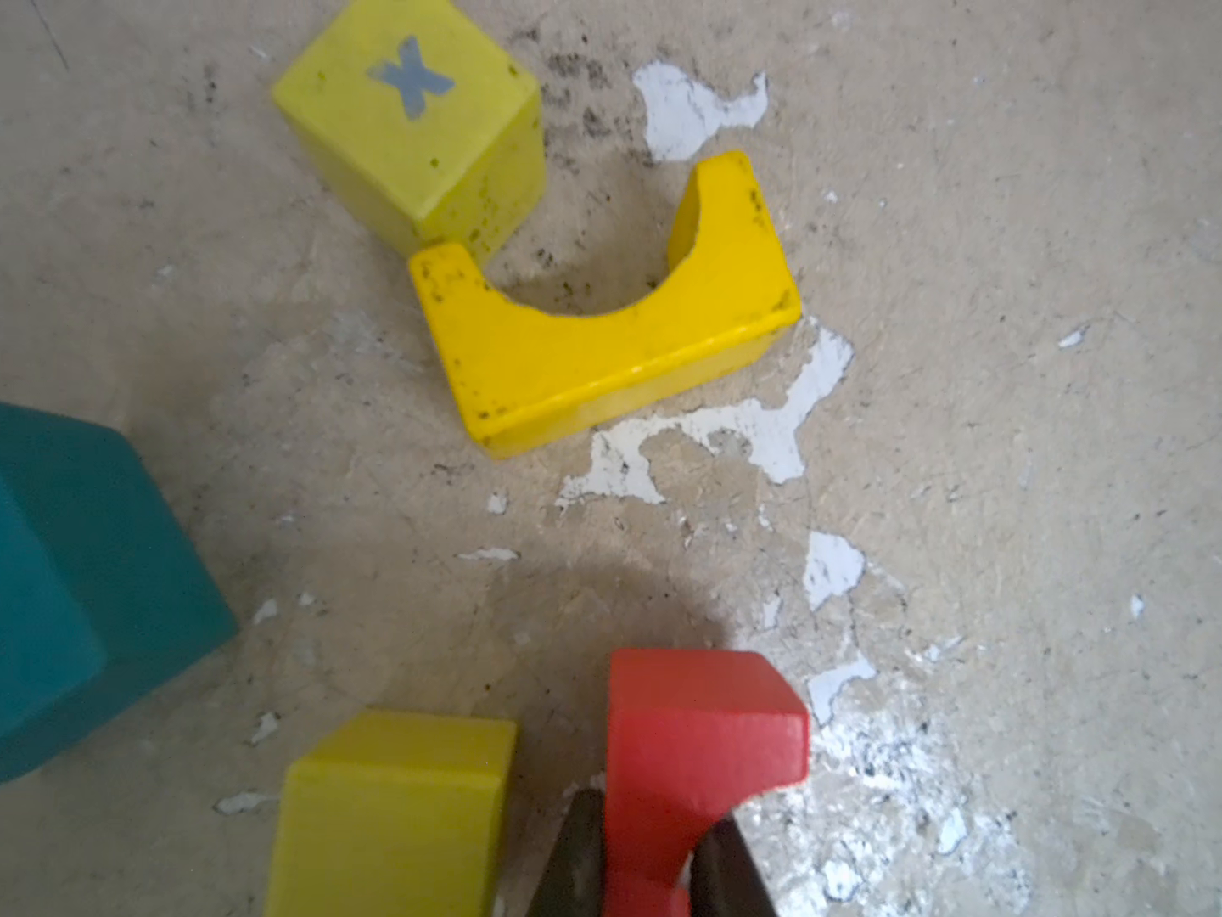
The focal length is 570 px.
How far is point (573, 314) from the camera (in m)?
0.119
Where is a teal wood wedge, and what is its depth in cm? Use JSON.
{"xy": [13, 608], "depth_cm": 7.5}
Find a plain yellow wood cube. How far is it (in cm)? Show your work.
Position in the image: (382, 856)
Edge pixels: (273, 844), (497, 877)
Size in pixels = sqrt((497 - 273)^2 + (877 - 844)^2) = 226 px
Real size: about 3.1 cm
Distance from the camera = focal length * real size / size in pixels = 570 * 3.1 / 226 = 7.8 cm
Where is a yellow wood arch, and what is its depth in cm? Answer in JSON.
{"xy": [602, 345], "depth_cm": 9.0}
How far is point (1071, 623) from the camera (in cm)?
13.0
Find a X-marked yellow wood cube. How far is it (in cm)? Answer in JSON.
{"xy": [410, 124], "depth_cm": 8.7}
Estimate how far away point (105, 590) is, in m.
0.082
